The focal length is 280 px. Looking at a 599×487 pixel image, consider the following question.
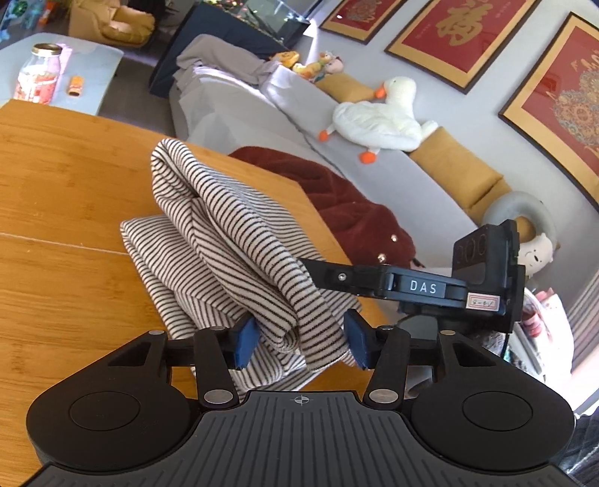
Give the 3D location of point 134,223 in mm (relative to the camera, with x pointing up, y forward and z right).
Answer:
(20, 204, -137)

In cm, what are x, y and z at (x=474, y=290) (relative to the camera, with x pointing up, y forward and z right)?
(-3.1, 17.4, 12.7)

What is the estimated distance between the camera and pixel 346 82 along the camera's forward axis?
59.64 inches

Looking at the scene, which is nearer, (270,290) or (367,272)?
(270,290)

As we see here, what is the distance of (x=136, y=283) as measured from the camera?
0.197 meters

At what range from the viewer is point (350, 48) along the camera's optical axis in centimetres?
167.7

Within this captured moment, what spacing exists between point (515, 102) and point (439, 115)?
1.426 ft

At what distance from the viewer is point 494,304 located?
0.171 metres

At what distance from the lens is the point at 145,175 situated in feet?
0.963

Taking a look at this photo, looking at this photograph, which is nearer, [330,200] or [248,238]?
[248,238]

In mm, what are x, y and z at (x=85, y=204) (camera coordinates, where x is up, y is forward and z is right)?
(41, 206, -202)

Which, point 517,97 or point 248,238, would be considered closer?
point 248,238

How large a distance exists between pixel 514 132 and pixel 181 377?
4.839 ft

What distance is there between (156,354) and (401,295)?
0.143 meters

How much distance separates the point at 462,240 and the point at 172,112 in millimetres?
2158

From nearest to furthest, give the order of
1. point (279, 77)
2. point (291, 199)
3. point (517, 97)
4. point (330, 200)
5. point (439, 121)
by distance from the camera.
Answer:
point (291, 199), point (330, 200), point (517, 97), point (439, 121), point (279, 77)

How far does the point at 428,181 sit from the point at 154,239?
3.678ft

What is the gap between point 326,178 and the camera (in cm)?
73.7

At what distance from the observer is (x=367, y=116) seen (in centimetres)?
121.3

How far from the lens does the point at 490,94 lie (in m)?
1.014

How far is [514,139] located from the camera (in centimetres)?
94.2

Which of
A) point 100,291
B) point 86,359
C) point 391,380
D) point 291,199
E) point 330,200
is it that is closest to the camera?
point 391,380

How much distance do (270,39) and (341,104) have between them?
1277mm
